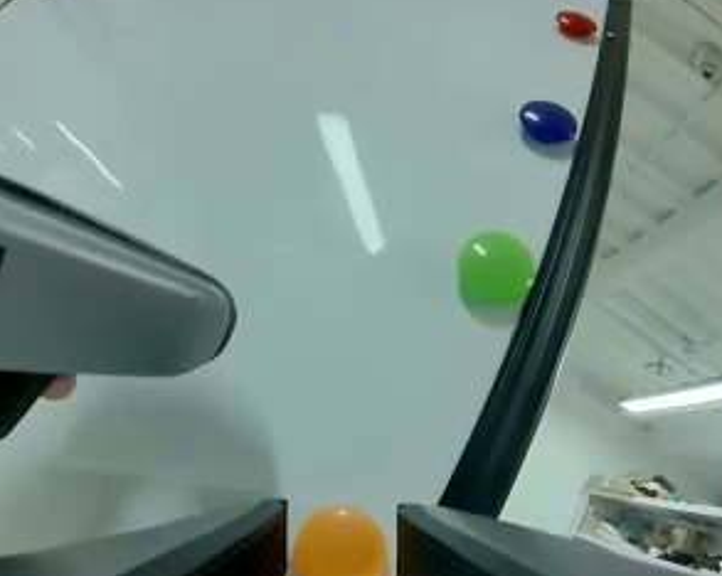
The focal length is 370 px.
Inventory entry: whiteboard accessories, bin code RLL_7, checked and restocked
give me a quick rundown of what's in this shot A wrist or gripper camera view of a glossy white board with a dark edge and several colourful rounded pieces on it, with a white ceiling and a cluttered shelf in the background.
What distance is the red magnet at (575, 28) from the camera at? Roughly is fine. roughly 220mm
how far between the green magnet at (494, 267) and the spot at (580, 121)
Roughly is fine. roughly 115mm
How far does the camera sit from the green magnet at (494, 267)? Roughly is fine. roughly 139mm
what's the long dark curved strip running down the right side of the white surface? It looks like the dark frame along the edge of the white board.
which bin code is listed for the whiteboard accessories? The bin code listed is RLL_7.
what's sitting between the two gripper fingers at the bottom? a round orange object
